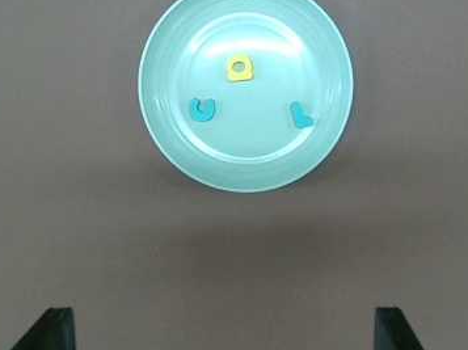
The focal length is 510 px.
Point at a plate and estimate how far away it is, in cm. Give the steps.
Position in the image: (247, 74)
Endpoints: (138, 84), (351, 84)
Span in pixels = 351 - 138 = 213 px
True span ≈ 19.8 cm
Distance = focal length × true span / span in pixels = 510 × 19.8 / 213 = 47.4 cm
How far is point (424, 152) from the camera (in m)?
0.495
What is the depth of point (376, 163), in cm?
49.7
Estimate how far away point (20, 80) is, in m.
0.495
